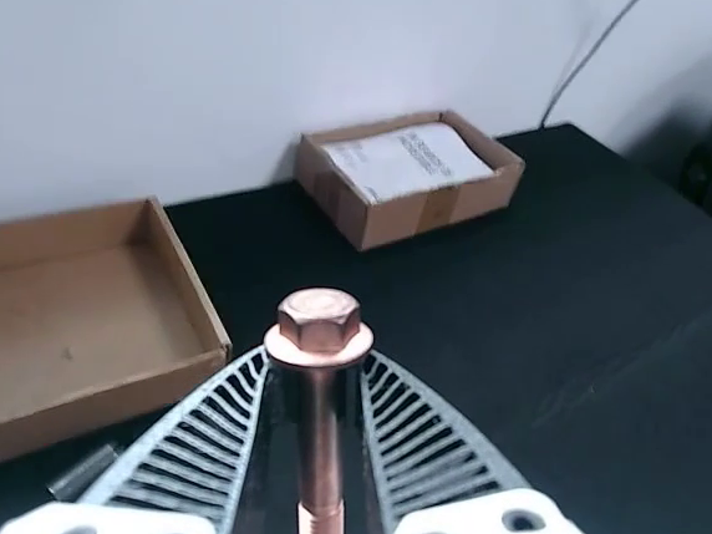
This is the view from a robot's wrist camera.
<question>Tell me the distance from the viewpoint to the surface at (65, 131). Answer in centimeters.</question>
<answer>52 centimeters</answer>
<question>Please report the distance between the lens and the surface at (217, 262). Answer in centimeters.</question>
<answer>54 centimeters</answer>
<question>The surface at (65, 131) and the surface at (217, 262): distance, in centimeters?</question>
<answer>18 centimeters</answer>
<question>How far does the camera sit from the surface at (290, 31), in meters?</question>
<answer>0.57 meters</answer>
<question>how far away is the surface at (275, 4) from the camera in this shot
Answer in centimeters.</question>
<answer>55 centimeters</answer>
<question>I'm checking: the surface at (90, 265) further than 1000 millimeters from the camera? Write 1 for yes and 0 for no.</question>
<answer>0</answer>
